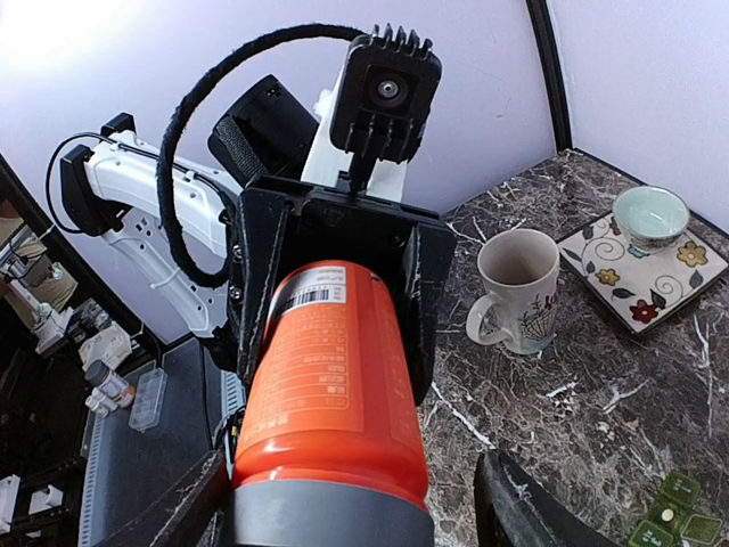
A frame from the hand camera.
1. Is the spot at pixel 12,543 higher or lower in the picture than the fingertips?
Lower.
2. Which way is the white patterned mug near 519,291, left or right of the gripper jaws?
Right.
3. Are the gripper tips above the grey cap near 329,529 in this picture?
Yes.
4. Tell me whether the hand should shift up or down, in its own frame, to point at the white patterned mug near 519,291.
Down.
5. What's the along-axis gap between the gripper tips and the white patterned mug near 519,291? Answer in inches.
10.4 inches.
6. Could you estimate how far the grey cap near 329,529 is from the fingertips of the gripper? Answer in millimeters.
31 millimeters.
